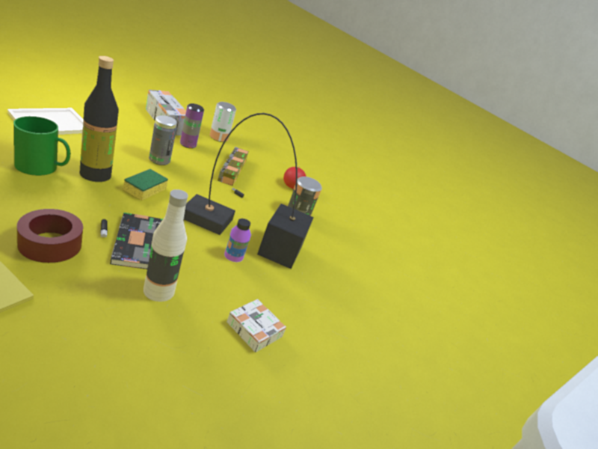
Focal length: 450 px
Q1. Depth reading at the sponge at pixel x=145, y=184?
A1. 113.4 cm.

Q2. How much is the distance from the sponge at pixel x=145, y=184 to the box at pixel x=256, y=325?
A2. 50.0 cm.

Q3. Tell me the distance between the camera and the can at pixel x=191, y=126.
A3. 139.5 cm.

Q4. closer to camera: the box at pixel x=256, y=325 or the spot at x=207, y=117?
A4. The box at pixel x=256, y=325.

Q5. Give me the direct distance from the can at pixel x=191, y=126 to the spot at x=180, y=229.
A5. 67.5 cm.

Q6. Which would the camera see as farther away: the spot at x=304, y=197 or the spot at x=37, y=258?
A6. The spot at x=304, y=197.

